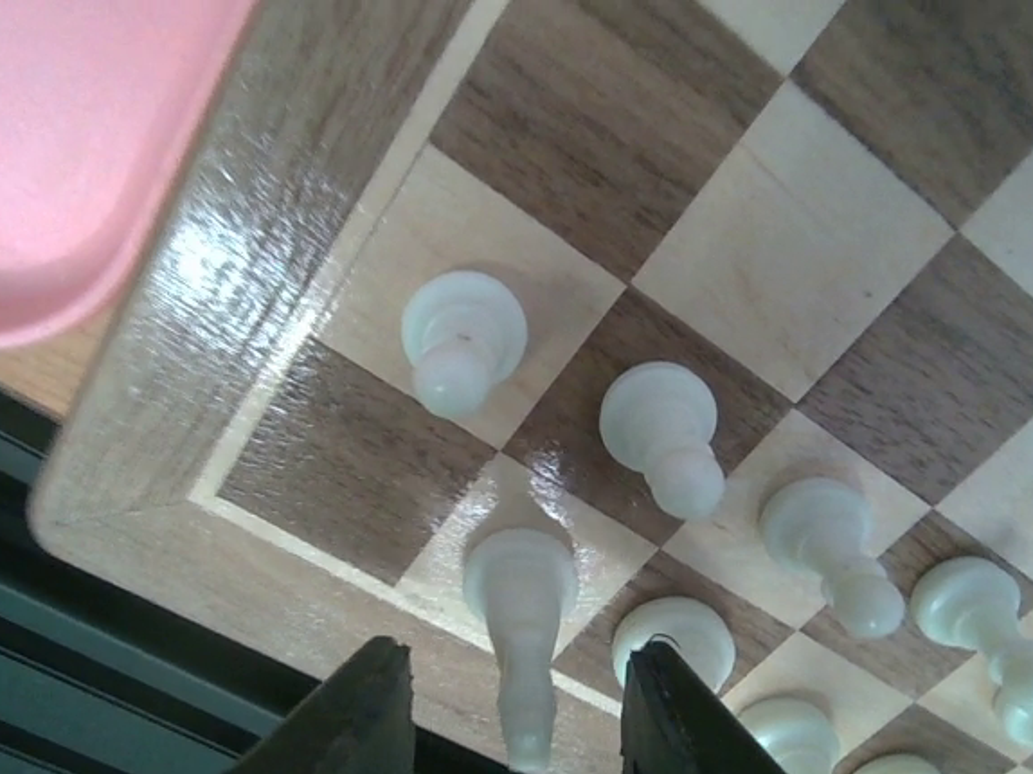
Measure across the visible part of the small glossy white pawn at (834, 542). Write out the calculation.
Real span ≈ 2.3 cm
Opposite edges: (780, 489), (902, 609)
Span in the image = sqrt((902 - 780)^2 + (609 - 489)^2) = 171 px
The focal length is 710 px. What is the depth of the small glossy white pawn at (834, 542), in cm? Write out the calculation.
Depth = focal length * real span / span in the image = 710 * 2.3 / 171 = 9.5 cm
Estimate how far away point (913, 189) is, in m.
0.087
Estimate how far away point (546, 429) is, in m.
0.101
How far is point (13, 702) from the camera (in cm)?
15.6
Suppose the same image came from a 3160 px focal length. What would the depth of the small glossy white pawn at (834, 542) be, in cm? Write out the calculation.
Depth = focal length * real span / span in the image = 3160 * 2.3 / 171 = 42.5 cm
